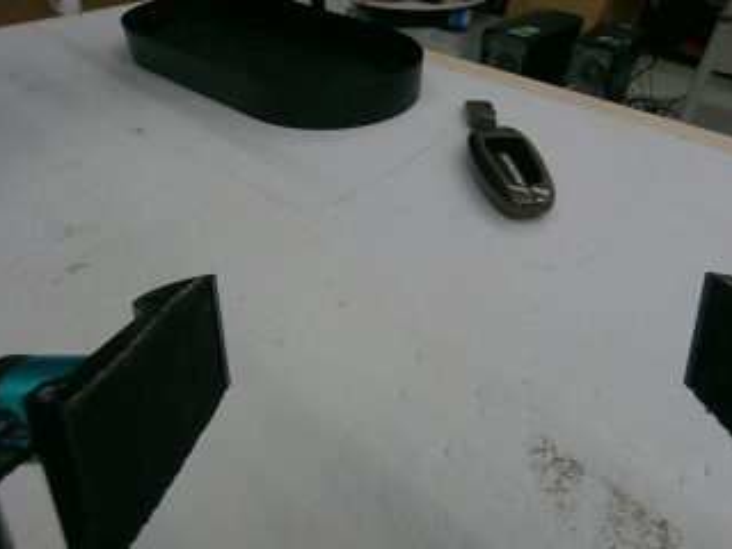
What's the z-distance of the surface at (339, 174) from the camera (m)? 0.303 m
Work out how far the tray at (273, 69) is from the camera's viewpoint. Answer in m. 0.432 m
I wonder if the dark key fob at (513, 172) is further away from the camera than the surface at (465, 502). Yes
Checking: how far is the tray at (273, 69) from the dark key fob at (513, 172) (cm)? 25.2 cm
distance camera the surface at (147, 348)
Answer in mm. 72 mm
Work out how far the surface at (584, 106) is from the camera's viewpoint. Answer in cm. 40.8 cm
